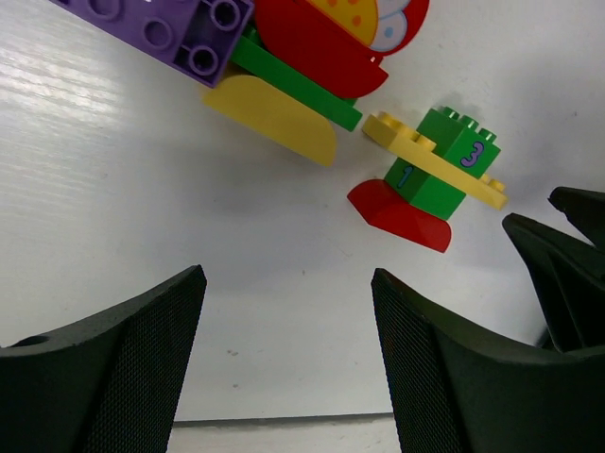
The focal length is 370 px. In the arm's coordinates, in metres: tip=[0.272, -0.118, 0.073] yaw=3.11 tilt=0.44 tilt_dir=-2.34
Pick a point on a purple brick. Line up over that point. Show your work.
Purple brick: at (156, 28)
Where the gripper would land: (254, 197)
Gap right in the image ≈ -0.035 m
Gap up in the image ≈ 0.086 m
Image right, in the arm's axes = (cos(yaw), sin(yaw)) = (cos(3.11), sin(3.11)) = (-1.000, 0.032)
Image up, in the arm's axes = (-sin(yaw), cos(yaw)) = (-0.032, -1.000)
Move = gap right × image right + gap up × image up = -0.035 × (-1.000, 0.032) + 0.086 × (-0.032, -1.000) = (0.032, -0.087) m
Goal = tip + move = (0.272, -0.118) + (0.032, -0.087) = (0.304, -0.205) m
Length of the move = √(0.032² + (-0.087)²) = 0.093 m
Already lined up (within 0.02 m)? 0.093 ≥ 0.02, so no
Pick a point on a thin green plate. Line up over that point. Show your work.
Thin green plate: at (298, 87)
Where the gripper would land: (254, 197)
Gap right in the image ≈ 0.015 m
Gap up in the image ≈ 0.065 m
Image right, in the arm's axes = (cos(yaw), sin(yaw)) = (cos(3.11), sin(3.11)) = (-1.000, 0.032)
Image up, in the arm's axes = (-sin(yaw), cos(yaw)) = (-0.032, -1.000)
Move = gap right × image right + gap up × image up = 0.015 × (-1.000, 0.032) + 0.065 × (-0.032, -1.000) = (-0.017, -0.065) m
Goal = tip + move = (0.272, -0.118) + (-0.017, -0.065) = (0.255, -0.183) m
Length of the move = √((-0.017)² + (-0.065)²) = 0.067 m
Already lined up (within 0.02 m)? 0.067 ≥ 0.02, so no
